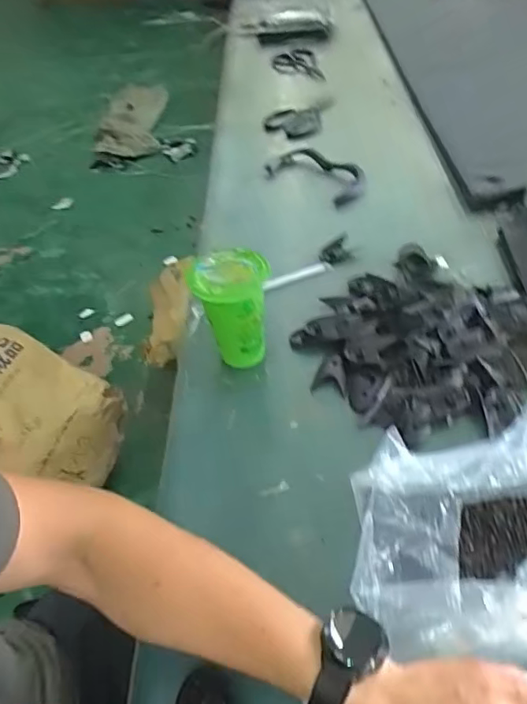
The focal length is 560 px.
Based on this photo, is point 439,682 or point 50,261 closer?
point 439,682

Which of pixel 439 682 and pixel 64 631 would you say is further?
pixel 64 631

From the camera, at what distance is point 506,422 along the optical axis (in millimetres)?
572

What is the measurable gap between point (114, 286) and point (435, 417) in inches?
59.03

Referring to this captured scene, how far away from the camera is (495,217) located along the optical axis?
2.728 ft

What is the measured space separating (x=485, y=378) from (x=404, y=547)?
240mm

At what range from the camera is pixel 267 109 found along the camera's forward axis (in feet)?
3.658

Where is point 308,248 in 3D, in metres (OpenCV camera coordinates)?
(0.067, -0.153, 0.822)

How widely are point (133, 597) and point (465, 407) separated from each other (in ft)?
1.291

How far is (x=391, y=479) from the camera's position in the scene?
20.93 inches

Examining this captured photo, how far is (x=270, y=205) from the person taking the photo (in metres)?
0.941

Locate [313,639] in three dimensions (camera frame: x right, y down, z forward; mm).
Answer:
(35, 200, 390)

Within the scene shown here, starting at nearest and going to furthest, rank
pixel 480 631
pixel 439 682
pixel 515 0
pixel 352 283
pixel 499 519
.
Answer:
pixel 439 682, pixel 480 631, pixel 499 519, pixel 352 283, pixel 515 0

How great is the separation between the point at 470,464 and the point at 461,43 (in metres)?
1.356

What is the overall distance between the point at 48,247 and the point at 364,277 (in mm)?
1571

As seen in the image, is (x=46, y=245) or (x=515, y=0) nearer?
(x=515, y=0)

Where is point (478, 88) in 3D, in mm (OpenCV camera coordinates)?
(590, -722, 1497)

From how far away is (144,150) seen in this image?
237.1cm

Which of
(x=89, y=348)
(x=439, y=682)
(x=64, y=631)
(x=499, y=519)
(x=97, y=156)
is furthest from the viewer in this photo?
(x=97, y=156)

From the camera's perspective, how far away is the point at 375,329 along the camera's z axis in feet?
2.242

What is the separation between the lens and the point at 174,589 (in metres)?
0.387

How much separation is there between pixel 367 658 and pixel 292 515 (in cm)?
18.7

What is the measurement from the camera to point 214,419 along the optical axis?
63.1cm
